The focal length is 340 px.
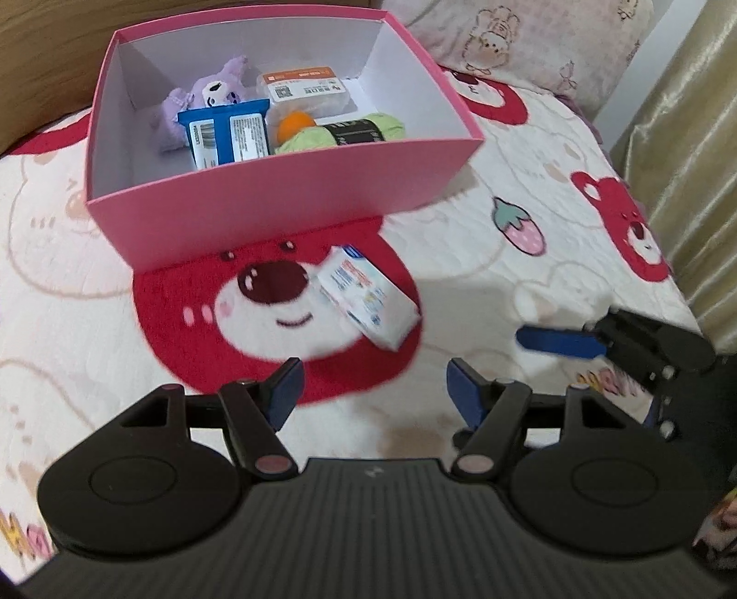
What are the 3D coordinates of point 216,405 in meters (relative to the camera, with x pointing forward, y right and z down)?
(0.088, -0.045, 0.034)

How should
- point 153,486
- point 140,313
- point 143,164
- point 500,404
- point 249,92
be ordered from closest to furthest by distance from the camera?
point 153,486 → point 500,404 → point 140,313 → point 143,164 → point 249,92

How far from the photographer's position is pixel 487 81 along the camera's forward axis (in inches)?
19.01

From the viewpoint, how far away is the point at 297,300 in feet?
0.856

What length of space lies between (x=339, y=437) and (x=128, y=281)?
201 mm

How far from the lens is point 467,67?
46.0 cm

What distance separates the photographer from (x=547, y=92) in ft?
1.774

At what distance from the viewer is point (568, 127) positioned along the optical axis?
51.0 cm

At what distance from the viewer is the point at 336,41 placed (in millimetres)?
308

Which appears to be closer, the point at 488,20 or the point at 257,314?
the point at 257,314

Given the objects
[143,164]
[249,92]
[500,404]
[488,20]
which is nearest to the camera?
[500,404]

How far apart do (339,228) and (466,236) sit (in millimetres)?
131

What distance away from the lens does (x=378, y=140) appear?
0.254 metres

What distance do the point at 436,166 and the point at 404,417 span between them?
196 millimetres

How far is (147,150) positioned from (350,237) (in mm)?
218

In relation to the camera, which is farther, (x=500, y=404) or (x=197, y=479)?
(x=500, y=404)

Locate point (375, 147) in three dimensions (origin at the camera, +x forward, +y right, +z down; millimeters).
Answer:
(205, 2, -87)

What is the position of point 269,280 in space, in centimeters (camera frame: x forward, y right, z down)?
(25.9, -8.0, -0.4)

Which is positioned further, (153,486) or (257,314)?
(257,314)

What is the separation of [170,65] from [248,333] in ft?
0.900

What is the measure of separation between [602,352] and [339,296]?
184 millimetres

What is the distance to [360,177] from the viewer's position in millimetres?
235

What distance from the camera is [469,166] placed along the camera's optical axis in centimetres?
38.1
